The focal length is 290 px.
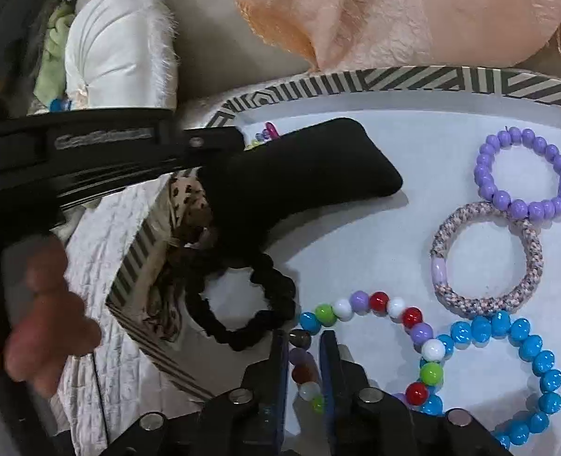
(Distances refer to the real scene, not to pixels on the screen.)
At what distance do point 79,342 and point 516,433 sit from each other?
183 millimetres

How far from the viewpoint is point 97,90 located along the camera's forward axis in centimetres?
35.1

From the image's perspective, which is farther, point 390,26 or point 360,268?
point 390,26

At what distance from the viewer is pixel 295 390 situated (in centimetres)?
12.3

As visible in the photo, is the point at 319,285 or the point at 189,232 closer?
the point at 319,285

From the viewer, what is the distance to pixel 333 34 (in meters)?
0.24

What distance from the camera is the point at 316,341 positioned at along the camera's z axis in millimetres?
132

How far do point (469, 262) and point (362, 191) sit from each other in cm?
6.6

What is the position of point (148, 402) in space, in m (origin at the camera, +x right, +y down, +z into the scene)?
(-0.101, 0.125, 0.169)

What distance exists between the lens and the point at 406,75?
0.528ft

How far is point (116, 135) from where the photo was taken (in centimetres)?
7.0

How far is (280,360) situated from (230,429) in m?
0.04

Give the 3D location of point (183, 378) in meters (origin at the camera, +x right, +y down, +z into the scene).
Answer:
(-0.056, 0.082, 0.139)

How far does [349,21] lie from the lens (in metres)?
0.22

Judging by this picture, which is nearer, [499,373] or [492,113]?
[499,373]

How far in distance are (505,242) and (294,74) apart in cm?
36.2

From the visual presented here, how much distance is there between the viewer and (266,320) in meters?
0.14
